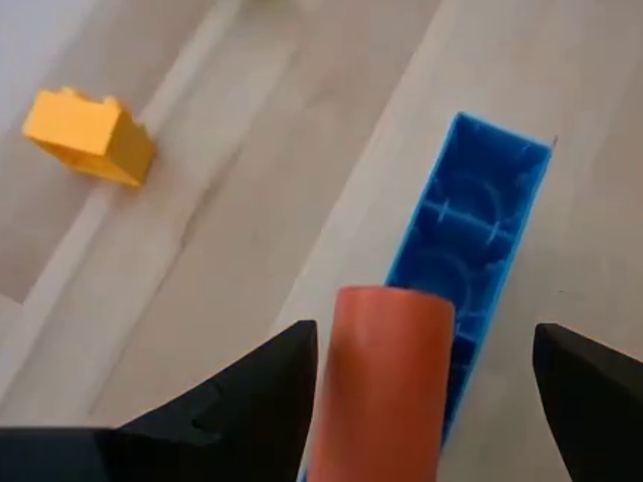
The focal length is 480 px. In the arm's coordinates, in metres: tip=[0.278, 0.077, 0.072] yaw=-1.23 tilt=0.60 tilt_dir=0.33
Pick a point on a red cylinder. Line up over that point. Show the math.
Red cylinder: pixel (377, 439)
Going straight down, the gripper lands at: (417, 348)
Error right in the image ≈ -0.010 m
Error up in the image ≈ -0.020 m
Image right, in the arm's axes = (cos(yaw), sin(yaw)) = (cos(-1.23), sin(-1.23)) = (0.334, -0.942)
Image up, in the arm's axes = (-sin(yaw), cos(yaw)) = (0.942, 0.334)
Move = error right × image right + error up × image up = -0.010 × (0.334, -0.942) + (-0.020) × (0.942, 0.334) = (-0.022, 0.003) m
New position = tip + move = (0.278, 0.077) + (-0.022, 0.003) = (0.256, 0.080) m
Distance to move = √((-0.022)² + 0.003²) = 0.022 m
Already lined up (within 0.02 m)? 0.022 ≥ 0.02, so no
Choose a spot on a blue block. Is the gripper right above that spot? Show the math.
Blue block: pixel (455, 254)
Going straight down, the gripper lands at: (417, 348)
Error right in the image ≈ 0.016 m
Error up in the image ≈ 0.033 m
Image right, in the arm's axes = (cos(yaw), sin(yaw)) = (cos(-1.23), sin(-1.23)) = (0.334, -0.942)
Image up, in the arm's axes = (-sin(yaw), cos(yaw)) = (0.942, 0.334)
Move = error right × image right + error up × image up = 0.016 × (0.334, -0.942) + 0.033 × (0.942, 0.334) = (0.036, -0.004) m
New position = tip + move = (0.278, 0.077) + (0.036, -0.004) = (0.314, 0.073) m
Distance to move = √(0.036² + (-0.004)²) = 0.036 m
Lined up (within 0.02 m)? 0.036 ≥ 0.02, so no
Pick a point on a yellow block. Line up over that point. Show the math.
Yellow block: pixel (83, 131)
Going straight down, the gripper lands at: (417, 348)
Error right in the image ≈ -0.120 m
Error up in the image ≈ 0.085 m
Image right, in the arm's axes = (cos(yaw), sin(yaw)) = (cos(-1.23), sin(-1.23)) = (0.334, -0.942)
Image up, in the arm's axes = (-sin(yaw), cos(yaw)) = (0.942, 0.334)
Move = error right × image right + error up × image up = -0.120 × (0.334, -0.942) + 0.085 × (0.942, 0.334) = (0.040, 0.141) m
New position = tip + move = (0.278, 0.077) + (0.040, 0.141) = (0.318, 0.218) m
Distance to move = √(0.040² + 0.141²) = 0.147 m
Already lined up (within 0.02 m)? 0.147 ≥ 0.02, so no
